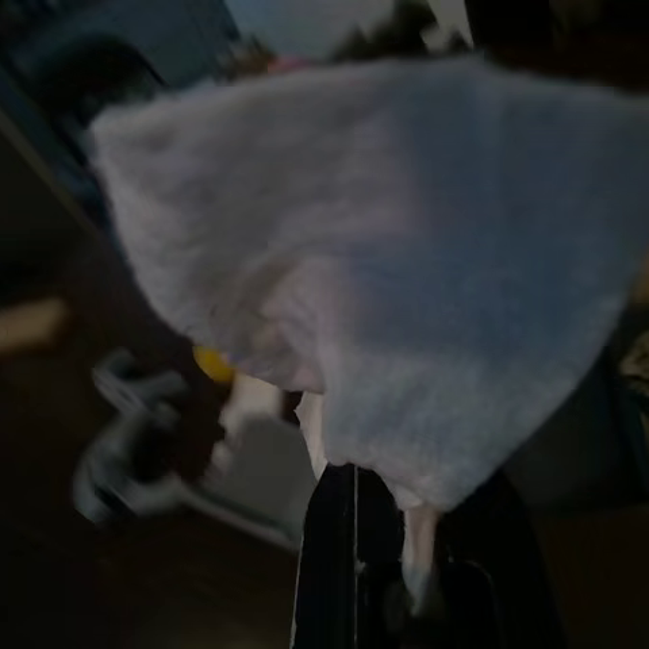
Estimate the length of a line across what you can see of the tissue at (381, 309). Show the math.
Actual size ≈ 5.0 cm
Edge pixels: (362, 466), (414, 59)
Size in pixels = √((414 - 362)² + (466 - 59)²) = 410 px
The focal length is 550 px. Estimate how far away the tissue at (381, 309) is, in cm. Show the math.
Depth = focal length × actual size / size in pixels = 550 × 5.0 / 410 = 6.7 cm
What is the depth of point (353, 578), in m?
0.066
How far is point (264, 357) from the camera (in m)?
0.080
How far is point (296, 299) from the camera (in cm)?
7.1
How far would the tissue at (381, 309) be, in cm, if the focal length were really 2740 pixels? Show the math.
Depth = focal length × actual size / size in pixels = 2740 × 5.0 / 410 = 33.4 cm
